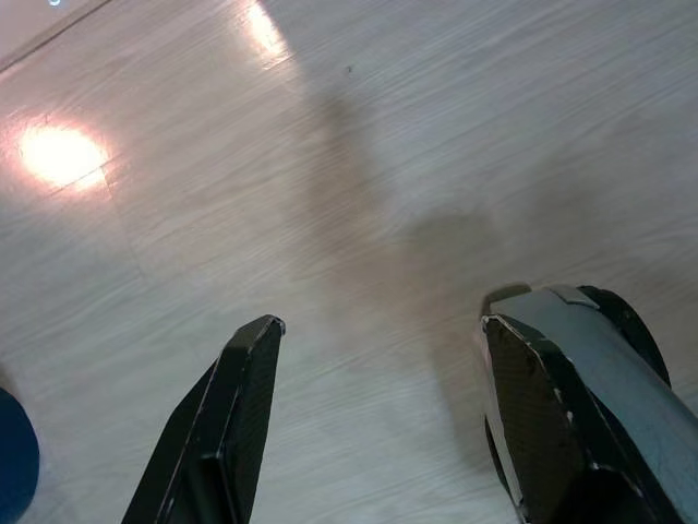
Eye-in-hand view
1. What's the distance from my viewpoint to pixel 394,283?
0.418 m.
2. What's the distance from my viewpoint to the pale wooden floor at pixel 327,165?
0.423 m.
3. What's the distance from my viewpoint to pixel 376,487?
0.425 m.
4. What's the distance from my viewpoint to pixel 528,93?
0.387 m.
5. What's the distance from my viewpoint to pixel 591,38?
0.374 m.
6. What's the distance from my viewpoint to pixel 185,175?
0.450 m.
